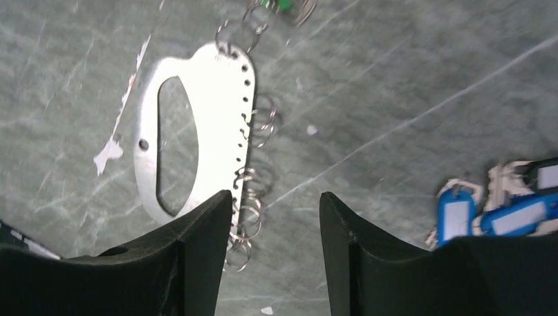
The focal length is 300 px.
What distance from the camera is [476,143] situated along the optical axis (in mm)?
173

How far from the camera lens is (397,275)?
4.6 cm

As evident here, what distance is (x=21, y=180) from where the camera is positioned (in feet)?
0.81

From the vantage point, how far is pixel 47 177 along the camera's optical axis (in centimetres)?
24.2

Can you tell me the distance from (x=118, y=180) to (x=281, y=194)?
12.5 centimetres

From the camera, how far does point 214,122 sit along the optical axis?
19.9 cm

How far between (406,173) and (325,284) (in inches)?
4.20

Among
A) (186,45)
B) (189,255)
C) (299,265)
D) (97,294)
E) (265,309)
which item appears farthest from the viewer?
(265,309)

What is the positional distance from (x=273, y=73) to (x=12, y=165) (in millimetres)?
228

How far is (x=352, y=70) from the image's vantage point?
17.2cm

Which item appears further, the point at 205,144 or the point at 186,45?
the point at 205,144

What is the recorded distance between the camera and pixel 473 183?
18.1cm

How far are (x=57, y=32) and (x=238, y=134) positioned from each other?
0.14 meters

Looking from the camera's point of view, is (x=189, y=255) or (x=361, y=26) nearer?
(x=189, y=255)

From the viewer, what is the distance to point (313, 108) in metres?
0.18

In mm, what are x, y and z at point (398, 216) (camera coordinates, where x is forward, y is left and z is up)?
(199, -80, -39)

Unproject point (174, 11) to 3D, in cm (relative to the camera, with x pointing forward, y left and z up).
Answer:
(17.9, 6.2, 8.7)
